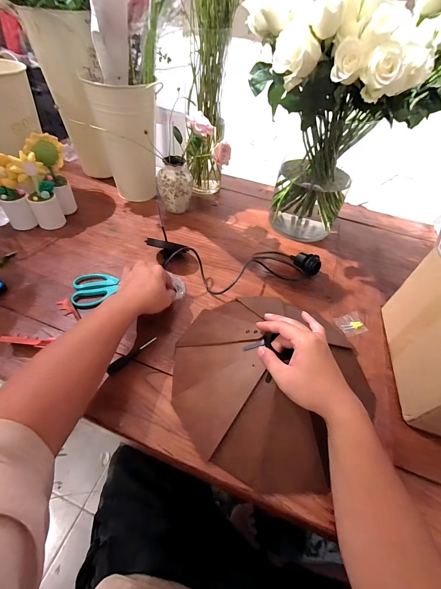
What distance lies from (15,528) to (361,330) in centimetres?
57.3

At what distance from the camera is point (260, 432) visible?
1.171 feet

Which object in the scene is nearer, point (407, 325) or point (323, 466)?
point (323, 466)

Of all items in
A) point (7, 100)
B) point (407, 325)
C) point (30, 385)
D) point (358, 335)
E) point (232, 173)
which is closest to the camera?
point (30, 385)

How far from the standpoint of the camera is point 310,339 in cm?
32.3

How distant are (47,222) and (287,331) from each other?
666mm

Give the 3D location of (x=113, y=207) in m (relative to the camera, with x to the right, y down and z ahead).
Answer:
(-0.317, -0.256, 0.765)

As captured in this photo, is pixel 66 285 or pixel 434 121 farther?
pixel 434 121

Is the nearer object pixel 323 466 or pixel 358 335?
pixel 323 466

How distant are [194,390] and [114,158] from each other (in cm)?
69.2

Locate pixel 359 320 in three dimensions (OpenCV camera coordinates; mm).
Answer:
(293, 55, 547)

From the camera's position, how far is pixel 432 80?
44.9 cm

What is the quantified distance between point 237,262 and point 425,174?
3.460 feet

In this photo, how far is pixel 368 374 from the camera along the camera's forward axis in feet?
1.543

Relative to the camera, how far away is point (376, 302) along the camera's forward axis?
0.589 m

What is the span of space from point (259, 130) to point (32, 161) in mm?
965

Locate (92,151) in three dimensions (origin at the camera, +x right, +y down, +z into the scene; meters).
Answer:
(-0.406, -0.453, 0.822)

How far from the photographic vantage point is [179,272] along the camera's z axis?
0.623 meters

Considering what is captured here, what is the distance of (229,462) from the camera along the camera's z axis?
360 mm

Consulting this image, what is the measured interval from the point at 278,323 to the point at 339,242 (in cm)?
49.2

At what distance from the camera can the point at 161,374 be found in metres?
0.448

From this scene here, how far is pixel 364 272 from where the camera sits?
64.4 cm

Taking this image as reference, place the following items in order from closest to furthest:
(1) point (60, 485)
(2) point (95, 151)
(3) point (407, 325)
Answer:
(3) point (407, 325), (2) point (95, 151), (1) point (60, 485)
